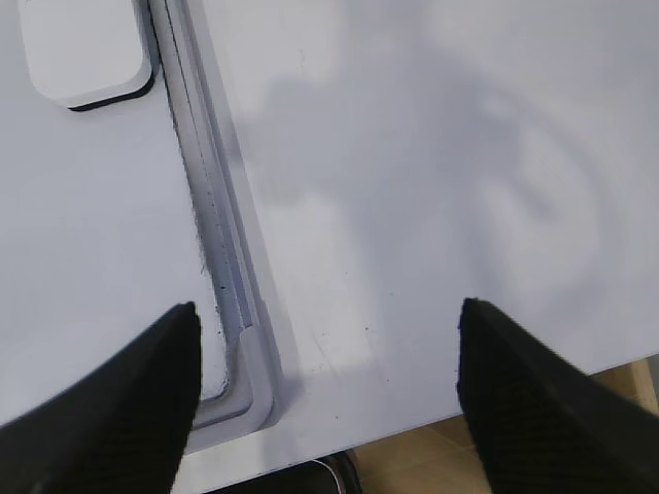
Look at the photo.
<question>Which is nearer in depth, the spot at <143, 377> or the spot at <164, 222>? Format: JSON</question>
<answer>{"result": "spot at <143, 377>"}</answer>
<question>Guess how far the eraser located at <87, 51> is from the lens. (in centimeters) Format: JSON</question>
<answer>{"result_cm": 28.6}</answer>
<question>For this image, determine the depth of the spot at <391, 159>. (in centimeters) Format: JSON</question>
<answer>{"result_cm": 29.0}</answer>
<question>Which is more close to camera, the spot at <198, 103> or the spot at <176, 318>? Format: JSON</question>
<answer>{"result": "spot at <176, 318>"}</answer>
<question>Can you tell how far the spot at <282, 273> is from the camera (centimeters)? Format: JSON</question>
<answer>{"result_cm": 27.4}</answer>
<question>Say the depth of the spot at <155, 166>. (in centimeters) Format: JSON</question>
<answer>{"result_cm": 29.0}</answer>
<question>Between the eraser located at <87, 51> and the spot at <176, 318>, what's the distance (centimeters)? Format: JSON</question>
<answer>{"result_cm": 23.9}</answer>
